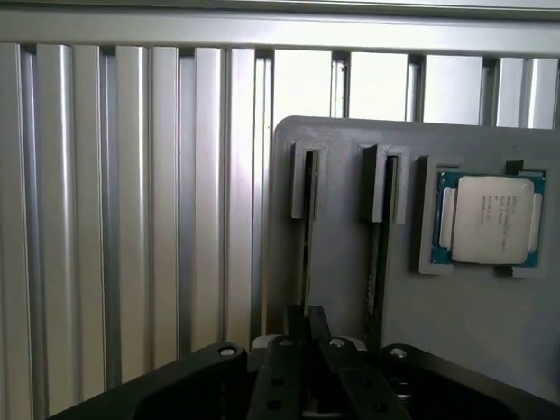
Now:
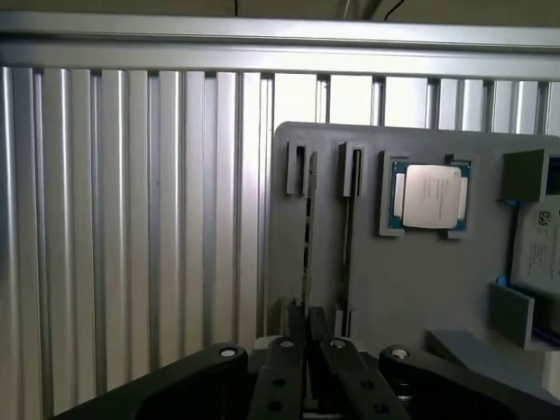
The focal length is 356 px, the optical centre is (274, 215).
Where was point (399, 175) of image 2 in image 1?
[447, 190]
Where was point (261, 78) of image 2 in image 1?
[257, 57]
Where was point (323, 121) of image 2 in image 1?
[339, 114]
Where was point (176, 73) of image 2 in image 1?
[139, 49]
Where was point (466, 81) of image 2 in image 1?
[535, 60]
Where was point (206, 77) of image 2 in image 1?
[182, 54]
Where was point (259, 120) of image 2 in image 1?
[253, 112]
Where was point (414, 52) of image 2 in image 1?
[464, 21]
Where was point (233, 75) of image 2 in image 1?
[217, 51]
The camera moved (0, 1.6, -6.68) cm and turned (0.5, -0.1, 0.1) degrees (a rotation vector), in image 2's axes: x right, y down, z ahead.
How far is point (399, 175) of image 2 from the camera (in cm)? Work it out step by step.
In image 1: (447, 190)
Lens distortion: small
Without the rotation = (447, 190) rotated by (-0.5, 0.1, -0.1) degrees = (448, 193)
Parallax in x = 448 - 399 = 49 px
Pixels from centre = 448 - 274 = 174 px
Depth = (focal length * move right - pixels from centre * move ahead) / parallax = (356 * 0 - 174 * (-6.68)) / 49 = (0 - (-1162.32)) / 49 = 1162.32 / 49 = 23.7 cm
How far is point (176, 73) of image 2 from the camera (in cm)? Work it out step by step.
In image 1: (139, 49)
Lens distortion: small
Without the rotation = (139, 49) rotated by (-0.5, 0.1, -0.1) degrees = (140, 53)
Parallax in x = 140 - 176 = -36 px
Pixels from centre = 140 - 274 = -134 px
Depth = (focal length * move right - pixels from centre * move ahead) / parallax = (356 * 0 - (-134) * (-6.68)) / (-36) = (0 - 895.12) / (-36) = -895.12 / (-36) = 24.9 cm
